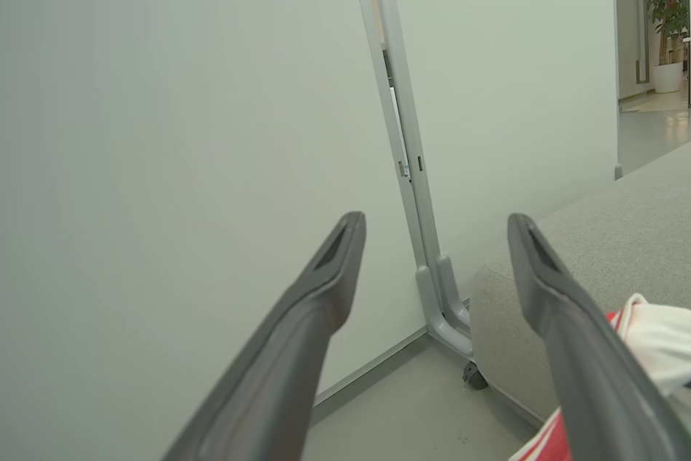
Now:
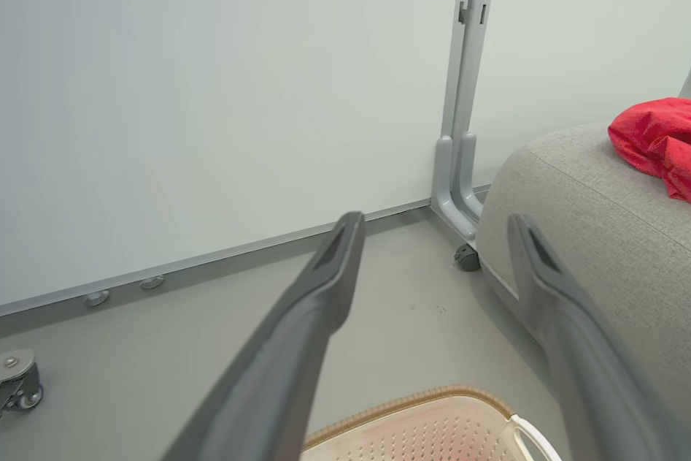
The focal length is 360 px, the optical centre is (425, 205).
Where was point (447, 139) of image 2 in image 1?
[424, 268]
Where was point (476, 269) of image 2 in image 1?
[485, 386]
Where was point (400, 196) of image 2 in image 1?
[398, 333]
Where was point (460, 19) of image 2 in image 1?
[403, 174]
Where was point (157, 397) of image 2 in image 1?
out of view
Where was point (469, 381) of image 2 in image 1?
out of view
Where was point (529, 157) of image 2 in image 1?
[489, 276]
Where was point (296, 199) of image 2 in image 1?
hidden
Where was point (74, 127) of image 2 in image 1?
[100, 369]
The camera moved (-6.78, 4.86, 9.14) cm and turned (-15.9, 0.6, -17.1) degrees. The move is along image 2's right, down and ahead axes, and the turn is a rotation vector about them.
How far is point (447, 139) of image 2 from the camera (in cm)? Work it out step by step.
Same point in image 1: (424, 268)
Lens distortion: small
Corrected for the turn = (424, 268) rotated by (15.9, -0.6, 17.1) degrees = (417, 165)
Parallax in x = 417 − 447 = -30 px
Pixels from centre = 417 − 425 = -8 px
Depth = (focal length × move right − pixels from centre × move ahead) / parallax = (360 × (-6.78) − (-8) × 9.14) / (-30) = (-2440.8 − (-73.12)) / (-30) = -2367.68 / (-30) = 78.9 cm
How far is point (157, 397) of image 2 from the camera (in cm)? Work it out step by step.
Same point in image 1: out of view, so can't triangulate
Depth by eye ≈ 49.6 cm
